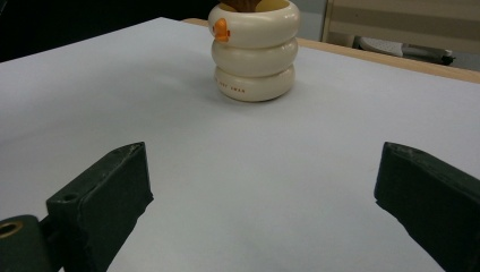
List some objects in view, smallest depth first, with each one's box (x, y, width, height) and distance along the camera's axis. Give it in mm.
cream ceramic cup: [208, 0, 92, 102]; 258 mm
beige chair: [320, 0, 160, 53]; 1071 mm

